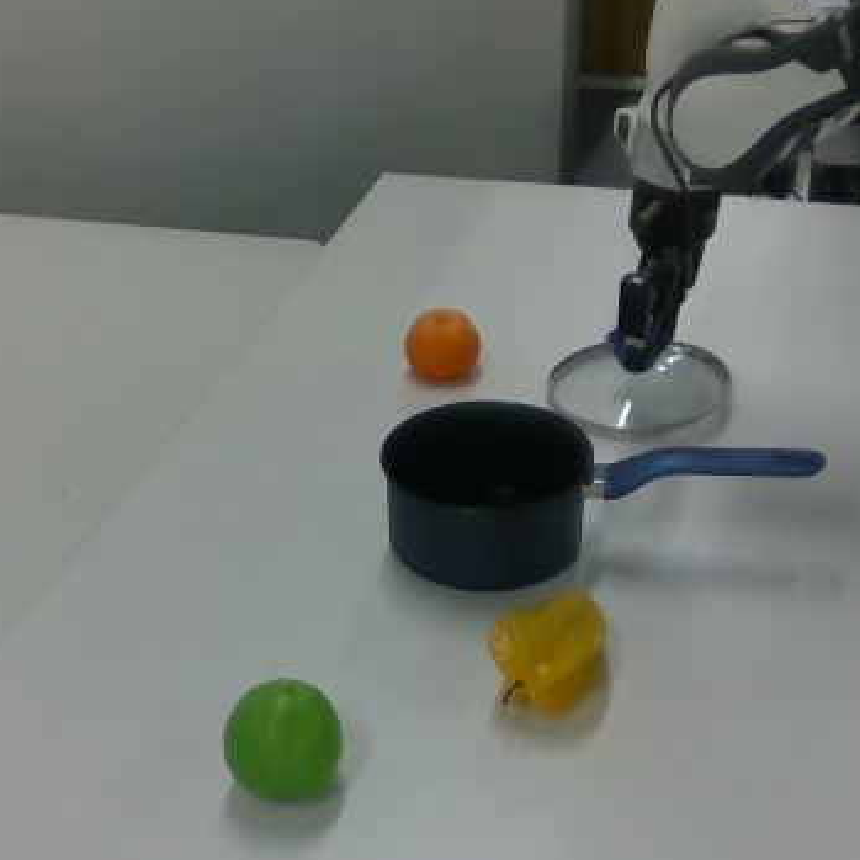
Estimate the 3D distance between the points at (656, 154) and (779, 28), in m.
0.142
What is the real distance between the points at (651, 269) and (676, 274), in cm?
2.9
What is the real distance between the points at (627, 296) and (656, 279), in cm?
3.2
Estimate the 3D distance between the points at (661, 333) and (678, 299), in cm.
4.1
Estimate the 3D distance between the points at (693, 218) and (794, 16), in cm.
18.5
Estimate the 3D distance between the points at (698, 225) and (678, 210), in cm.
2.4
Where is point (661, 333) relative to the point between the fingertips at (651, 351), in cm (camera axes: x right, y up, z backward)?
1.3, 1.9, -1.5
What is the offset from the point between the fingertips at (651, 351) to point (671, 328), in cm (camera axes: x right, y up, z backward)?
2.0, 2.2, -0.7
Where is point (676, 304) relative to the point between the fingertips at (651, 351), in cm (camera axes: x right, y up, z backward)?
2.1, 4.2, 0.7
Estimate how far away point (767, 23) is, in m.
1.152
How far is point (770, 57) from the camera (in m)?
1.062
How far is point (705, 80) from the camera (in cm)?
109.4
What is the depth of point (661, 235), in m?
1.288
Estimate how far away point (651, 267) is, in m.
1.307
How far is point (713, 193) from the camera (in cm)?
127.6
